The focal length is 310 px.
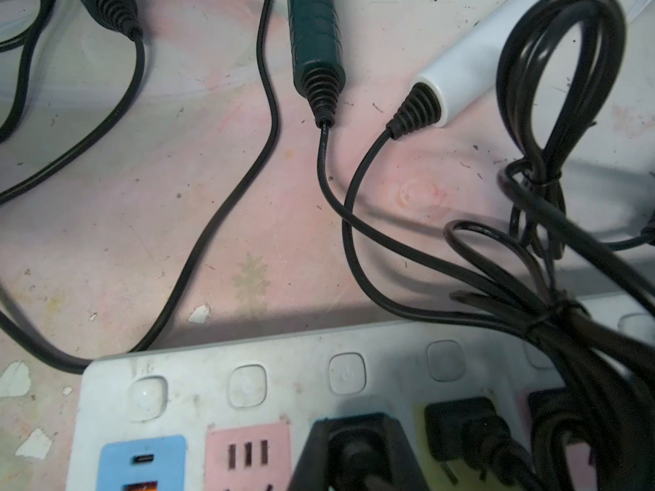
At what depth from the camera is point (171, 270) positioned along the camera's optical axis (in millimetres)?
183

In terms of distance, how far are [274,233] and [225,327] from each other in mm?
56

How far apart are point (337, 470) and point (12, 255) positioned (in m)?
0.23

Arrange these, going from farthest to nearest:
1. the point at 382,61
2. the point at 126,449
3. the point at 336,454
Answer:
the point at 382,61
the point at 126,449
the point at 336,454

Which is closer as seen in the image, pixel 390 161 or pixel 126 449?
pixel 126 449

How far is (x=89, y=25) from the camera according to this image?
26.3 centimetres

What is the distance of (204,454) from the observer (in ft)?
0.40

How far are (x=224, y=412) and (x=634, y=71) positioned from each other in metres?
0.32

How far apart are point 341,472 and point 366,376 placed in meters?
0.05

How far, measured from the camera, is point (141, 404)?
0.13m

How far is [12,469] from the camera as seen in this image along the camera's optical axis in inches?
6.09

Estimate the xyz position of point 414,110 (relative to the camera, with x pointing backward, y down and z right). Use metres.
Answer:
(-0.178, -0.073, 0.052)

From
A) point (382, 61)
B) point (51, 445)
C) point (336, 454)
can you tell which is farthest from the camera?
point (382, 61)

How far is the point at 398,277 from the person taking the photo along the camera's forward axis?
0.17m

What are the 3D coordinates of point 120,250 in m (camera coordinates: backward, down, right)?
(-0.190, 0.003, -0.122)

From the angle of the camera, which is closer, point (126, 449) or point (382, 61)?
point (126, 449)

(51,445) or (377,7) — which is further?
(377,7)

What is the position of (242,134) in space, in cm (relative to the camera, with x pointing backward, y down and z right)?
(-21.2, -6.9, -5.6)

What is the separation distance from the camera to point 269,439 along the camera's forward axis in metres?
0.12

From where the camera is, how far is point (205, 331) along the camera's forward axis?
0.553 ft

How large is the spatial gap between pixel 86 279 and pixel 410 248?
0.19m

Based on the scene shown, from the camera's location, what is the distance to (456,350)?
0.410 feet

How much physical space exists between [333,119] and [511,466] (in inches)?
7.02
